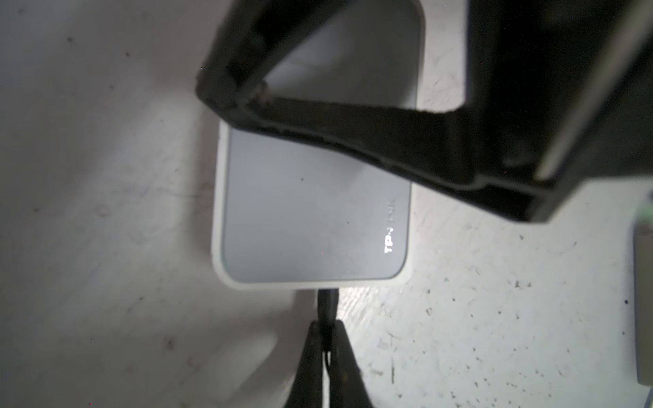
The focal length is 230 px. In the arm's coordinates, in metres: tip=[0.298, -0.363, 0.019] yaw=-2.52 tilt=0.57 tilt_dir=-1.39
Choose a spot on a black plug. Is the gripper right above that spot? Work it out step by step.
Black plug: at (327, 303)
Going straight down, the gripper lands at: (320, 325)
Offset right in the image ≈ 0.001 m
Offset up in the image ≈ 0.012 m
Image right, in the arm's axes = (cos(yaw), sin(yaw)) = (cos(-2.52), sin(-2.52)) = (-0.813, -0.582)
Image up, in the arm's axes = (-sin(yaw), cos(yaw)) = (0.582, -0.813)
Move = offset right * image right + offset up * image up = 0.001 * (-0.813, -0.582) + 0.012 * (0.582, -0.813) = (0.006, -0.010) m
Goal = tip + move = (0.298, -0.363) + (0.006, -0.010) = (0.304, -0.373) m
Distance to move = sqrt(0.006^2 + (-0.010)^2) = 0.012 m
Lined up (within 0.02 m)? 0.012 < 0.02, so yes
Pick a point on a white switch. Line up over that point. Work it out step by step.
White switch: at (310, 211)
Going straight down, the gripper lands at: (320, 325)
Offset right in the image ≈ -0.008 m
Offset up in the image ≈ 0.047 m
Image right, in the arm's axes = (cos(yaw), sin(yaw)) = (cos(-2.52), sin(-2.52)) = (-0.813, -0.582)
Image up, in the arm's axes = (-sin(yaw), cos(yaw)) = (0.582, -0.813)
Move = offset right * image right + offset up * image up = -0.008 * (-0.813, -0.582) + 0.047 * (0.582, -0.813) = (0.034, -0.034) m
Goal = tip + move = (0.298, -0.363) + (0.034, -0.034) = (0.332, -0.397) m
Distance to move = sqrt(0.034^2 + (-0.034)^2) = 0.048 m
Lined up before moving (within 0.02 m)? 0.048 >= 0.02, so no
